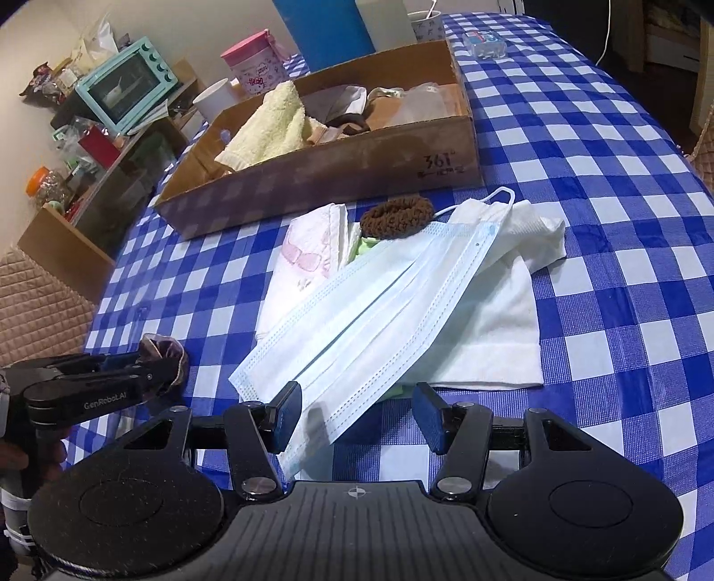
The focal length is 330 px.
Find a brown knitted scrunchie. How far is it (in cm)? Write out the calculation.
Location: (396, 217)
Edges: (360, 226), (434, 209)
Apparent span = √((434 − 360)² + (226 − 209)²) = 76 px
Real span ≈ 5.6 cm
Depth = focal length × real span / apparent span = 330 × 5.6 / 76 = 24.3 cm
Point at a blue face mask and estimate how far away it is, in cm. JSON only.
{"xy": [379, 294], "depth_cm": 20.5}
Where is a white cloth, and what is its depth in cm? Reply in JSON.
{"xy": [491, 330], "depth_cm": 17.6}
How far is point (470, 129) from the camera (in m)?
0.200
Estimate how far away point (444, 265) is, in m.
0.186
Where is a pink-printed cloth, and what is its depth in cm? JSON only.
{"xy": [308, 254], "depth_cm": 24.0}
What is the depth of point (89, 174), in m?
0.769
